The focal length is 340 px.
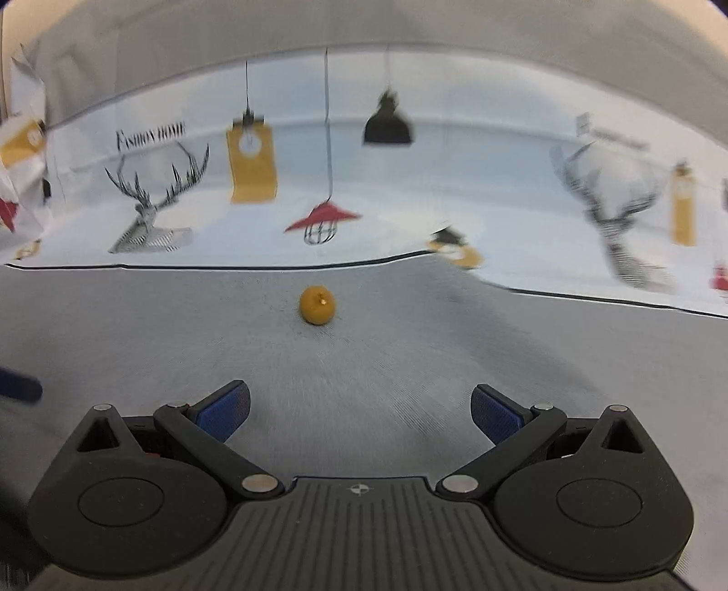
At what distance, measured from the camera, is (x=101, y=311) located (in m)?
0.26

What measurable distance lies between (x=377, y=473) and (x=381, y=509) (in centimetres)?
12.7

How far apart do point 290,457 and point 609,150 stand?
467 mm

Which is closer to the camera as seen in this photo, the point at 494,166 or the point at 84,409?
the point at 84,409

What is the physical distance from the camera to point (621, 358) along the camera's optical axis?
8.59 inches

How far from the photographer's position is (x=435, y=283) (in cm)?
26.2

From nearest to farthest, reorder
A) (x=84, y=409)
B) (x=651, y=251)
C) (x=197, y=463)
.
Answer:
1. (x=197, y=463)
2. (x=84, y=409)
3. (x=651, y=251)

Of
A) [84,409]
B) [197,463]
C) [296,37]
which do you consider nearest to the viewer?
[197,463]

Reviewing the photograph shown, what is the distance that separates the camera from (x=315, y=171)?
37.7 centimetres

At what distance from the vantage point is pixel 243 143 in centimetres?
36.3

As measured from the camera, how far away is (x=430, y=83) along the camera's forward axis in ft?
1.02

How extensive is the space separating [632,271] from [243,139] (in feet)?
1.64

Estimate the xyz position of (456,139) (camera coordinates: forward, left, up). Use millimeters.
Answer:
(338, -106, 185)

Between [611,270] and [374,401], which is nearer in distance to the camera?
[374,401]

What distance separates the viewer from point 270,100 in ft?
1.10

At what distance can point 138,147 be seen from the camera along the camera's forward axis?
361 mm

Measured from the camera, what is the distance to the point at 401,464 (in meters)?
0.17

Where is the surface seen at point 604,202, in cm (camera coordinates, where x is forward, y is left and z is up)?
(33.7, -30.7, 13.0)

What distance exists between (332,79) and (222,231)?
0.692ft

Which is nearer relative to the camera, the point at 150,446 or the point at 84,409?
the point at 150,446

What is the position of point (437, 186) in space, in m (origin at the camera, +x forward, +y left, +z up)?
(0.368, -0.087, 0.136)

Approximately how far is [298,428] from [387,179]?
29.1 centimetres
